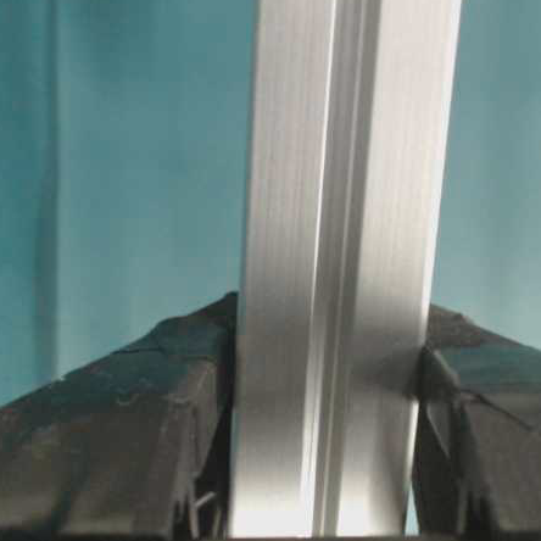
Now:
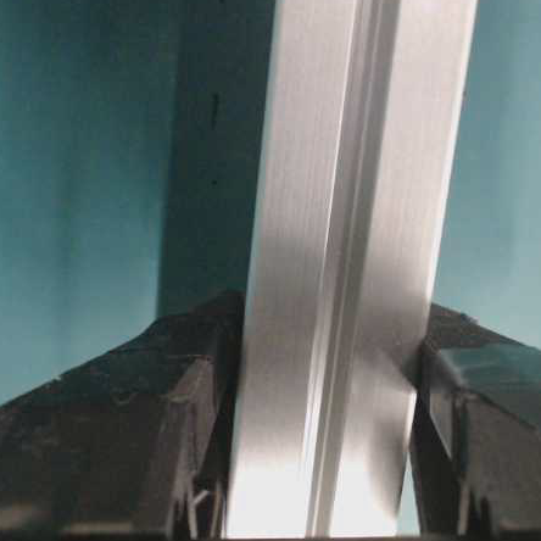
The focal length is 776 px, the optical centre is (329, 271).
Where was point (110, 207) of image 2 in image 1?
hidden
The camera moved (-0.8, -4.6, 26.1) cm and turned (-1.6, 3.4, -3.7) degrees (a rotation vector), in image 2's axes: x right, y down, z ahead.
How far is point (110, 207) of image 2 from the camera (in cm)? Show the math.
Match in image 1: hidden, so can't triangulate
Depth ≈ 16.3 cm
